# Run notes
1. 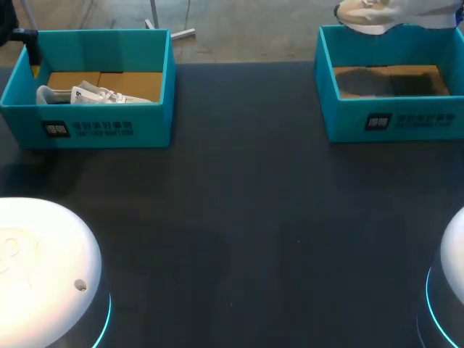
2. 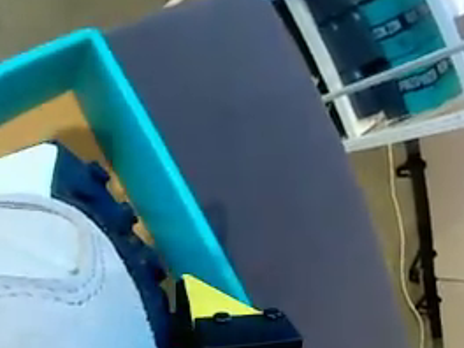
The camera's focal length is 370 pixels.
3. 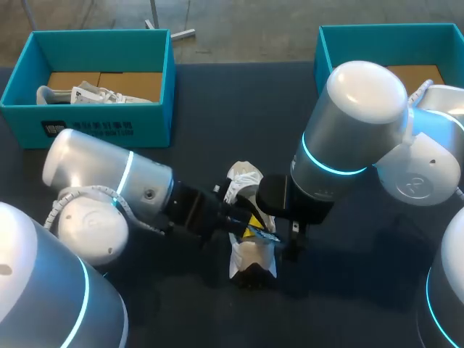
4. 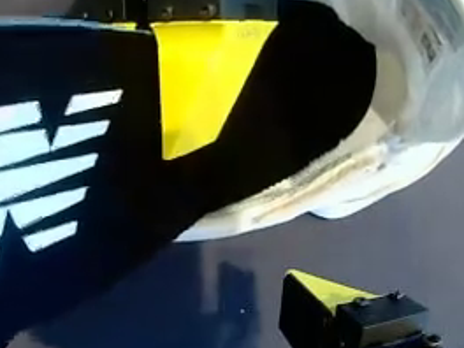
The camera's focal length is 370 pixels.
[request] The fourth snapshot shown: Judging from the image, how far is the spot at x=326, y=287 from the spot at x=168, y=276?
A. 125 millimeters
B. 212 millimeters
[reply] A
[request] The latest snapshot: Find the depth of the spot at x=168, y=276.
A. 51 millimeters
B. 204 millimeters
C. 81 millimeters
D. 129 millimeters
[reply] B
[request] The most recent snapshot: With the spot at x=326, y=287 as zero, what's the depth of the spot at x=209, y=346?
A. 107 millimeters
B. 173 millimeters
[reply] A
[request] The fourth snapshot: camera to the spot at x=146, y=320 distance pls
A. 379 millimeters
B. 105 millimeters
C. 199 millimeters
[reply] C
